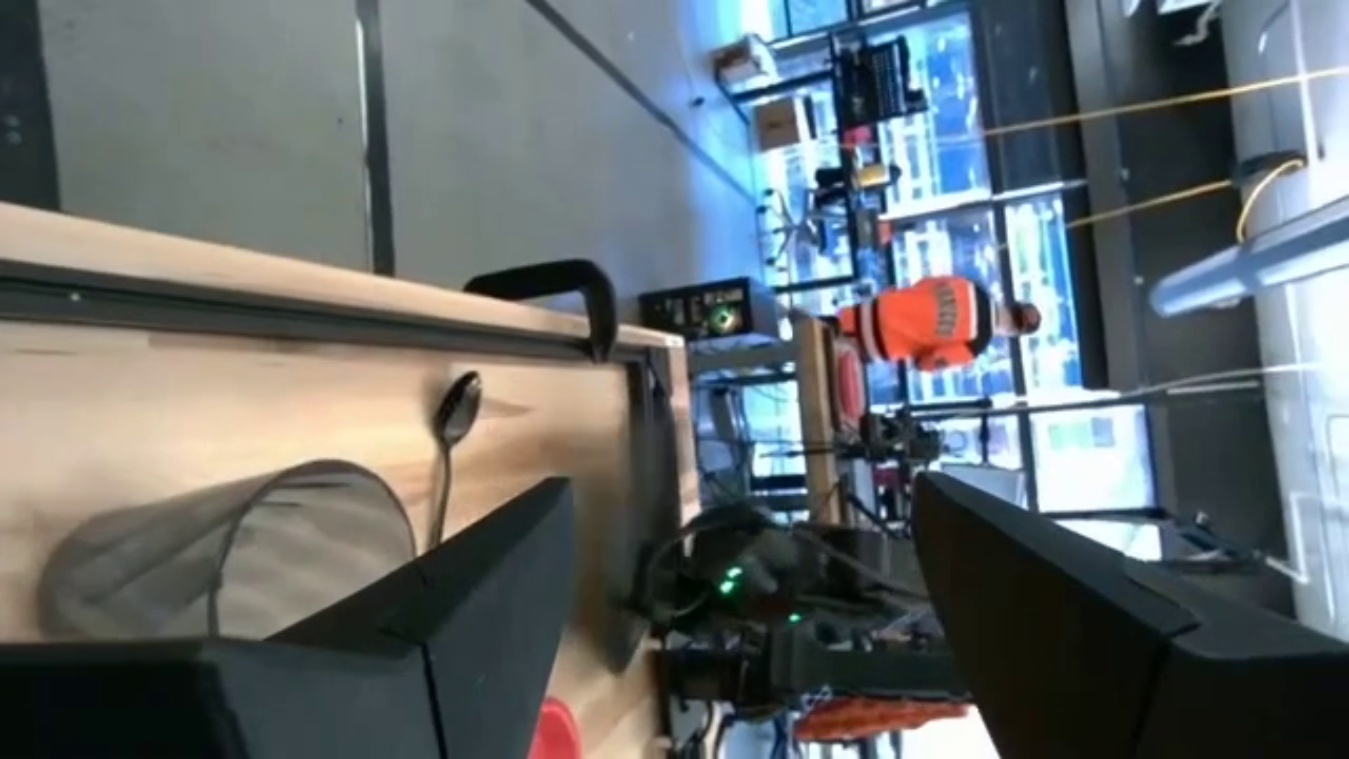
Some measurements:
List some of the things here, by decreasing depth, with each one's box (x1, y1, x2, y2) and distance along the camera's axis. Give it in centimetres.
1. cardboard box: [752, 97, 812, 152], 484.0 cm
2. red plastic object: [835, 350, 864, 426], 233.4 cm
3. black spoon: [428, 371, 483, 546], 48.2 cm
4. gray mesh cup: [38, 460, 415, 641], 29.3 cm

